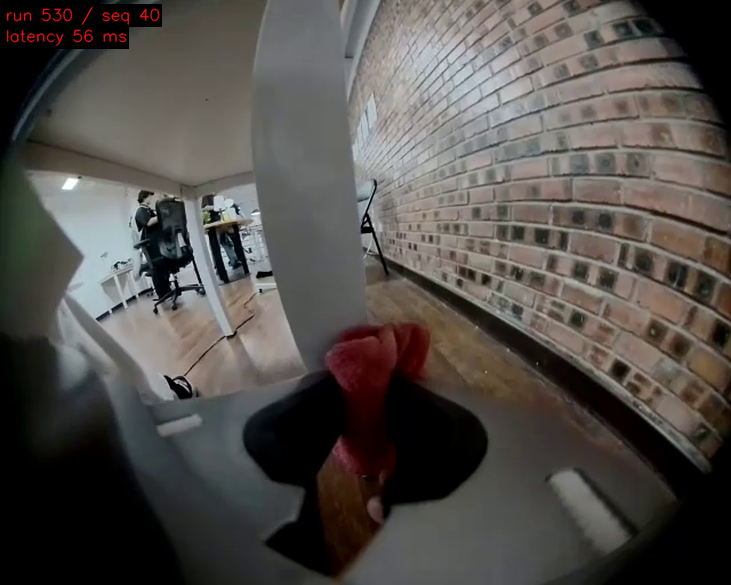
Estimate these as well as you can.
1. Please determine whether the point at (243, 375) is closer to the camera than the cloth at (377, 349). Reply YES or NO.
NO
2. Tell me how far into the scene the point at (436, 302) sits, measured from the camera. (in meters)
0.893 meters
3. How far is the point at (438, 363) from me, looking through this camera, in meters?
0.507 meters
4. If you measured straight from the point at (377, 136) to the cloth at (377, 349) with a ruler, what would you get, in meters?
1.771 meters
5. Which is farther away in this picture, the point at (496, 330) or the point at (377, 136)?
the point at (377, 136)
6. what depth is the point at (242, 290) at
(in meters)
1.488 meters
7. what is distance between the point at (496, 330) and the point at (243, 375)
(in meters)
0.954 meters
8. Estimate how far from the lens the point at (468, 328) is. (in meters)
0.643 meters
